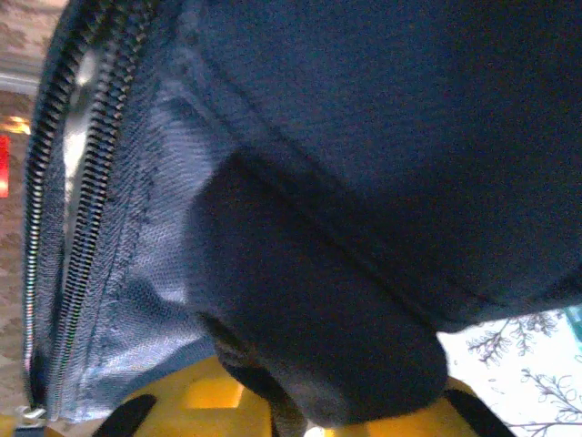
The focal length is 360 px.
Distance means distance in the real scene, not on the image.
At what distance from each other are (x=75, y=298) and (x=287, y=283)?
0.07 m

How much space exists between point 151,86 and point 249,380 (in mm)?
62

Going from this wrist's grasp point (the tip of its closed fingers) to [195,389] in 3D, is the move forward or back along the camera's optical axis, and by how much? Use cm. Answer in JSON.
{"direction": "back", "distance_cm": 2.7}

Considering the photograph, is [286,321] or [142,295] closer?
[286,321]

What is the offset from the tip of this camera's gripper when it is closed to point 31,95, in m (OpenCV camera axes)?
(-0.493, -0.266, 0.565)

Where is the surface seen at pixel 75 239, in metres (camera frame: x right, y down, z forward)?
(-0.056, 0.006, 0.090)

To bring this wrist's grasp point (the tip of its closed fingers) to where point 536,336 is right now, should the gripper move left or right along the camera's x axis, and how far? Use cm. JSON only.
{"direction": "right", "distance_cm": 9.8}

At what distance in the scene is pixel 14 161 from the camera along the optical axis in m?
0.47

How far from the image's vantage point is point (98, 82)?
7.0 centimetres

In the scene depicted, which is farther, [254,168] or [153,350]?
[153,350]

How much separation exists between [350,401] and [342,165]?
0.133 ft

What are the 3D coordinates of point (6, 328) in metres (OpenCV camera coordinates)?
(-0.463, 0.177, 0.567)

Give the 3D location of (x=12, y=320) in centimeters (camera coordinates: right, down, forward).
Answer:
(-45.9, 16.6, 57.3)

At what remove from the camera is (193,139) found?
76mm

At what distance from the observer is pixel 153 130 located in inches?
3.04

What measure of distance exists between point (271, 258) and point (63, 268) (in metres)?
0.07

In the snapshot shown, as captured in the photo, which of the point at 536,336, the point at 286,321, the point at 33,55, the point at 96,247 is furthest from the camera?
the point at 33,55

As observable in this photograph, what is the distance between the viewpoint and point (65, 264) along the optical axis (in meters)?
0.09

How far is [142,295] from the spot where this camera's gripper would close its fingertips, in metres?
0.05

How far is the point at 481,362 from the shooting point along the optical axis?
161mm

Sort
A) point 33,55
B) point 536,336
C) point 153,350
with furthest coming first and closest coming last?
point 33,55, point 536,336, point 153,350

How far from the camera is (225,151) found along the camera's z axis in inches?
2.91

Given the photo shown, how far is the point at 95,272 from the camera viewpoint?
0.10 metres

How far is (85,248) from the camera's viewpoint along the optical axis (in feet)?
0.30

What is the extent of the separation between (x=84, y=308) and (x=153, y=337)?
0.02 meters

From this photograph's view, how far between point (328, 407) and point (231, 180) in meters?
0.05

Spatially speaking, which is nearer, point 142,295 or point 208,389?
point 208,389
